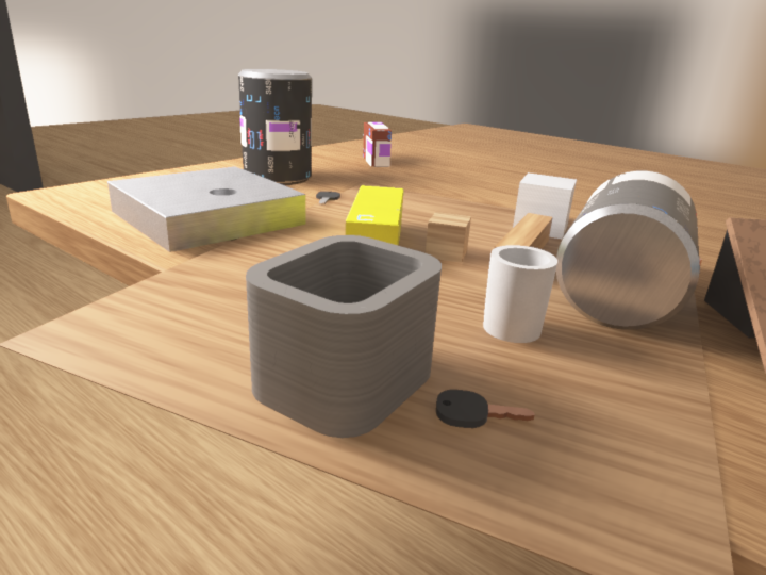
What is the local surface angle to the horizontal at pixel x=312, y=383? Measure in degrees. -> 90
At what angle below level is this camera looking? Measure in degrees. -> 24
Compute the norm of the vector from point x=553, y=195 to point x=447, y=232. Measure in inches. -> 5
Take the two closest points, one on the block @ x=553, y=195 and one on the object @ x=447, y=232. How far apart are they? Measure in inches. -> 3
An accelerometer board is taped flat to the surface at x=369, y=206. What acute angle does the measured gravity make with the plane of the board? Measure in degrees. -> 90
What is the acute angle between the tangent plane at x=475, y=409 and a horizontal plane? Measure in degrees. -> 0
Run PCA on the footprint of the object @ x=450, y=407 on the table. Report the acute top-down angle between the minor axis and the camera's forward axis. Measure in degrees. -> 6
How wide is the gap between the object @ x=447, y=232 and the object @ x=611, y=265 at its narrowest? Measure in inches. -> 3
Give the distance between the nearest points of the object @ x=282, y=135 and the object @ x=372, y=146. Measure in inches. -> 4
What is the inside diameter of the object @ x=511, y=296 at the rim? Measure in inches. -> 1
